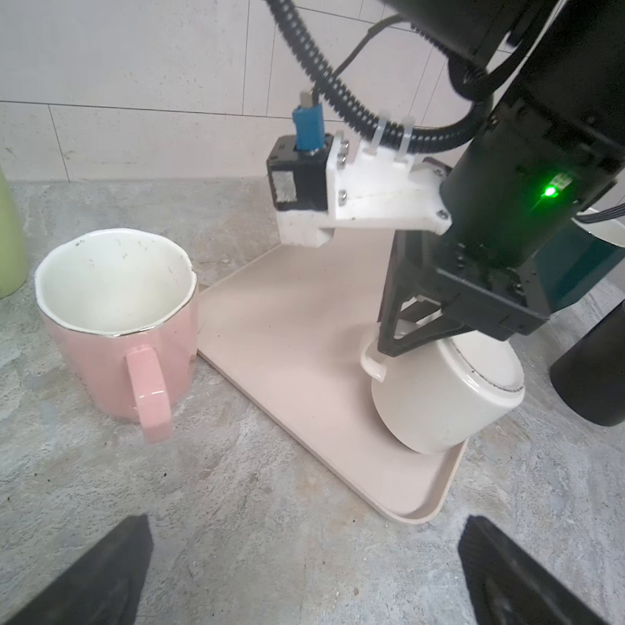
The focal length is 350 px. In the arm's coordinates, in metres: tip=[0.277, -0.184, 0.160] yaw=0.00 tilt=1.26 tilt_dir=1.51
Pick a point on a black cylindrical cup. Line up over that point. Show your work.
Black cylindrical cup: pixel (623, 367)
Spot straight below the gripper: (253, 618)
Gap right in the image ≈ 0.317 m
Gap up in the image ≈ 0.172 m
Image right, in the arm's axes = (cos(yaw), sin(yaw)) = (cos(0.00), sin(0.00)) = (1.000, 0.000)
Image up, in the arm's axes = (-sin(yaw), cos(yaw)) = (0.000, 1.000)
Move = gap right × image right + gap up × image up = 0.317 × (1.000, 0.000) + 0.172 × (0.000, 1.000) = (0.317, 0.172) m
New position = tip + move = (0.277, -0.184) + (0.317, 0.172) = (0.594, -0.012) m
Length of the move = √(0.317² + 0.172²) = 0.361 m
Lined up before moving (within 0.02 m)? 0.361 ≥ 0.02, so no
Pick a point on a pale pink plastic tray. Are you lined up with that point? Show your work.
Pale pink plastic tray: pixel (309, 335)
Spot straight below the gripper: (253, 618)
Gap right in the image ≈ 0.031 m
Gap up in the image ≈ 0.208 m
Image right, in the arm's axes = (cos(yaw), sin(yaw)) = (cos(0.00), sin(0.00)) = (1.000, 0.000)
Image up, in the arm's axes = (-sin(yaw), cos(yaw)) = (0.000, 1.000)
Move = gap right × image right + gap up × image up = 0.031 × (1.000, 0.000) + 0.208 × (0.000, 1.000) = (0.031, 0.208) m
New position = tip + move = (0.277, -0.184) + (0.031, 0.208) = (0.308, 0.024) m
Length of the move = √(0.031² + 0.208²) = 0.210 m
Lined up (within 0.02 m)? 0.210 ≥ 0.02, so no
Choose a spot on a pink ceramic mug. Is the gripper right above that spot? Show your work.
Pink ceramic mug: pixel (125, 347)
Spot straight below the gripper: (253, 618)
Gap right in the image ≈ -0.086 m
Gap up in the image ≈ 0.091 m
Image right, in the arm's axes = (cos(yaw), sin(yaw)) = (cos(0.00), sin(0.00)) = (1.000, 0.000)
Image up, in the arm's axes = (-sin(yaw), cos(yaw)) = (0.000, 1.000)
Move = gap right × image right + gap up × image up = -0.086 × (1.000, 0.000) + 0.091 × (0.000, 1.000) = (-0.086, 0.091) m
New position = tip + move = (0.277, -0.184) + (-0.086, 0.091) = (0.191, -0.093) m
Length of the move = √((-0.086)² + 0.091²) = 0.125 m
Lined up (within 0.02 m)? 0.125 ≥ 0.02, so no
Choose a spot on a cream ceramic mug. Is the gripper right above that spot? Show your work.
Cream ceramic mug: pixel (443, 400)
Spot straight below the gripper: (253, 618)
Gap right in the image ≈ 0.106 m
Gap up in the image ≈ 0.099 m
Image right, in the arm's axes = (cos(yaw), sin(yaw)) = (cos(0.00), sin(0.00)) = (1.000, 0.000)
Image up, in the arm's axes = (-sin(yaw), cos(yaw)) = (0.000, 1.000)
Move = gap right × image right + gap up × image up = 0.106 × (1.000, 0.000) + 0.099 × (0.000, 1.000) = (0.106, 0.099) m
New position = tip + move = (0.277, -0.184) + (0.106, 0.099) = (0.383, -0.085) m
Length of the move = √(0.106² + 0.099²) = 0.145 m
Lined up (within 0.02 m)? 0.145 ≥ 0.02, so no
